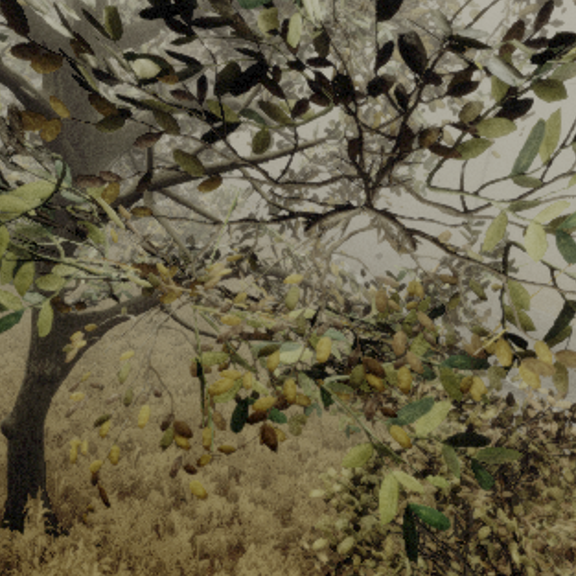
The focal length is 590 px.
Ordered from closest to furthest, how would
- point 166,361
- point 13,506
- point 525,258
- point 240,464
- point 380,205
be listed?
point 13,506 < point 240,464 < point 166,361 < point 525,258 < point 380,205

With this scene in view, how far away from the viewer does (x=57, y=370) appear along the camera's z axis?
6.49m

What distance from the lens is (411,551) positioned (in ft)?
7.42

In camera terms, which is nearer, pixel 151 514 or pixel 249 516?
pixel 151 514

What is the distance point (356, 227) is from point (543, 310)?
2770 centimetres

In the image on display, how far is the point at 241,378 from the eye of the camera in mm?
2565

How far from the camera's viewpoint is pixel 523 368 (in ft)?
8.05

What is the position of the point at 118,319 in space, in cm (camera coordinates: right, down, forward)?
(-195, 38, 670)

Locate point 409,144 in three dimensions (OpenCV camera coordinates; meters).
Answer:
(0.52, -0.61, 2.60)

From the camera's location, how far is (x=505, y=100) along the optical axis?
2.34 metres

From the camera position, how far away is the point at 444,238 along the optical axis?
286cm

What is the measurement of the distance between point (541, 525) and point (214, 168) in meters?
3.83

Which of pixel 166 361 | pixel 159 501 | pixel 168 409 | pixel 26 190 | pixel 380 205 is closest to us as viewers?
pixel 26 190

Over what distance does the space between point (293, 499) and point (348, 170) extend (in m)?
5.16

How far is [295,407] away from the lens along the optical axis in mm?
11228

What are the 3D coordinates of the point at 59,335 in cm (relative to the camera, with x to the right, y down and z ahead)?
(-255, 55, 646)

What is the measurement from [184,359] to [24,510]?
6.28 m

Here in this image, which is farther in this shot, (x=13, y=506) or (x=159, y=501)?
(x=159, y=501)

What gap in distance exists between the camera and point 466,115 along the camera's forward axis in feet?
7.04

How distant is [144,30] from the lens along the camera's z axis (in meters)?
6.46

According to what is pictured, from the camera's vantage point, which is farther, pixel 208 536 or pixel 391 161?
pixel 208 536

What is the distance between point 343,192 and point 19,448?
619 cm
